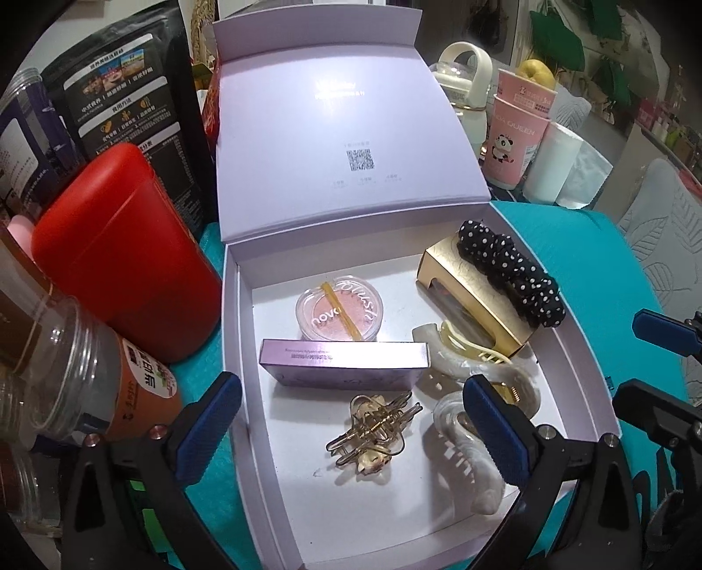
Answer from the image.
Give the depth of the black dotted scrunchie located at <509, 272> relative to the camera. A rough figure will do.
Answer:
Close to 16 centimetres.
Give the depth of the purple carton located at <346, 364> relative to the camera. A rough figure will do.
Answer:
Close to 13 centimetres.
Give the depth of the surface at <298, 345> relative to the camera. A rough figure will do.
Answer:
Close to 14 centimetres.
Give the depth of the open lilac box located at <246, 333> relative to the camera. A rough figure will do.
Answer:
Close to 18 centimetres.
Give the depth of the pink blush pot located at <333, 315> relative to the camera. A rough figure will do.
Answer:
Close to 17 centimetres.
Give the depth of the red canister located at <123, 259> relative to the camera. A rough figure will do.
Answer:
Close to 11 centimetres.
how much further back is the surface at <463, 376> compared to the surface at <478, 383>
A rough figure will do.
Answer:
The gap is 5 centimetres.
